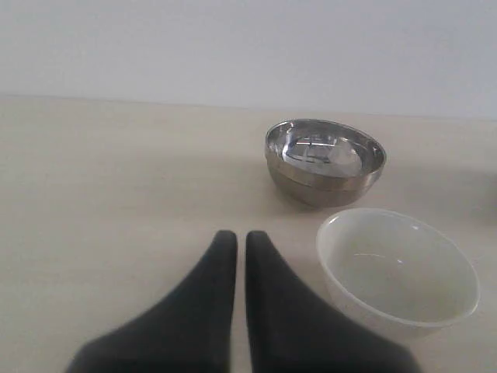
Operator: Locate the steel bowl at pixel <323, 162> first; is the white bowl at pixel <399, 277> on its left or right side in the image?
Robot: right
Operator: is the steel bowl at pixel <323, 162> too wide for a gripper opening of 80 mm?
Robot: yes
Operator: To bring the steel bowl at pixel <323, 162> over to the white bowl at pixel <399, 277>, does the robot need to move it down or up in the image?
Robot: down
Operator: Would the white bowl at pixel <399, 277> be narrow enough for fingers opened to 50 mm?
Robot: no
